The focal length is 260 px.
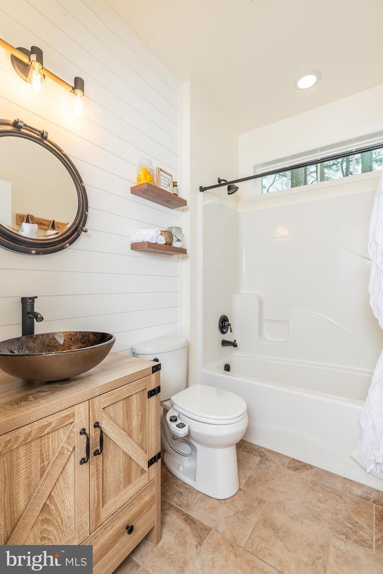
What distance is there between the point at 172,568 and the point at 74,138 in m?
2.06

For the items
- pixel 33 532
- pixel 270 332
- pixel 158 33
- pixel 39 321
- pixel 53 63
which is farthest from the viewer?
pixel 270 332

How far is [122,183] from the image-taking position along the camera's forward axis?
1652mm

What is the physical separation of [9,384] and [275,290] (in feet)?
7.73

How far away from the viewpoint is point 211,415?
1.41 m

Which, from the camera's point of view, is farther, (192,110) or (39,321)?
(192,110)

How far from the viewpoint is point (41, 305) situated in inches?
48.6

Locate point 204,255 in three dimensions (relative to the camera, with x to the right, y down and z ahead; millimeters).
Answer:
(115, -271, 2276)

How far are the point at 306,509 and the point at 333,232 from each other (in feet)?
6.87

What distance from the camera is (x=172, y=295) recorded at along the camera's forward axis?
2.07 metres

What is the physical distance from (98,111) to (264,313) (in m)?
2.22

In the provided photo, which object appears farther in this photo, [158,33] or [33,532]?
[158,33]

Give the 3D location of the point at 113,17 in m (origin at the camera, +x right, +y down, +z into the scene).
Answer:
(-0.47, -1.63, 1.59)

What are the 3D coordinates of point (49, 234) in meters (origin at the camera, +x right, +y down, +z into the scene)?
(-0.67, -0.25, 1.24)

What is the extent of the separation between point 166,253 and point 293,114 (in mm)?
2018

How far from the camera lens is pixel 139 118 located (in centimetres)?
179

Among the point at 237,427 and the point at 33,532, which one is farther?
the point at 237,427

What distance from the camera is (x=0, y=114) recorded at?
1.09 metres

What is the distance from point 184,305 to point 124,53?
174 centimetres

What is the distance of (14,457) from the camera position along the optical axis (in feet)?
2.35

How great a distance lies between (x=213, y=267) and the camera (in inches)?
94.8

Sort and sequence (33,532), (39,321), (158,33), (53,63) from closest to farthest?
(33,532), (39,321), (53,63), (158,33)

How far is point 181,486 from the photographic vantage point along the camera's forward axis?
1577 millimetres
